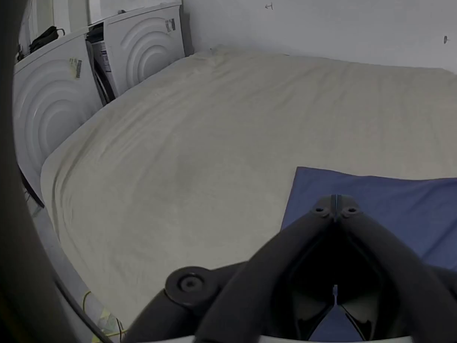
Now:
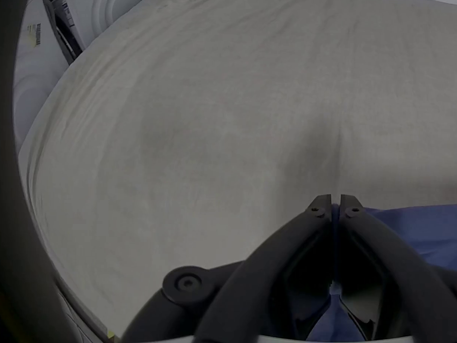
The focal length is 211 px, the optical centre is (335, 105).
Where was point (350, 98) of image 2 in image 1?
[329, 150]
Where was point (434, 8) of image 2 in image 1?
[416, 74]
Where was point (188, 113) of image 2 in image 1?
[214, 155]
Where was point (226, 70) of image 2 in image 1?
[242, 129]
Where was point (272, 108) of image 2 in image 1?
[273, 155]
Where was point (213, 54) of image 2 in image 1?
[232, 117]
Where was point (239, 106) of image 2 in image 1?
[250, 153]
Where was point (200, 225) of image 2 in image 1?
[215, 224]
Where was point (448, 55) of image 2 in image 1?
[419, 114]
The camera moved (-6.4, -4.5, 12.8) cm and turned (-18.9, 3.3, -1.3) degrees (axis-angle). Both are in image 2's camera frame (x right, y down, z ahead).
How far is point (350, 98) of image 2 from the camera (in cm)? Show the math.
Same point in image 1: (329, 150)
Lens distortion: small
Without the rotation = (329, 150) rotated by (18.9, -3.3, 1.3) degrees = (317, 79)
Parallax in x = 317 − 350 = -33 px
Pixels from centre = 317 − 335 = -18 px
Depth = (focal length × move right − pixels from centre × move ahead) / parallax = (211 × (-6.4) − (-18) × 12.8) / (-33) = (-1350.4 − (-230.4)) / (-33) = -1120 / (-33) = 33.9 cm
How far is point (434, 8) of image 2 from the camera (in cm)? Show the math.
Same point in image 1: (416, 74)
Lens distortion: too large to triangulate
Depth ≈ 75.0 cm
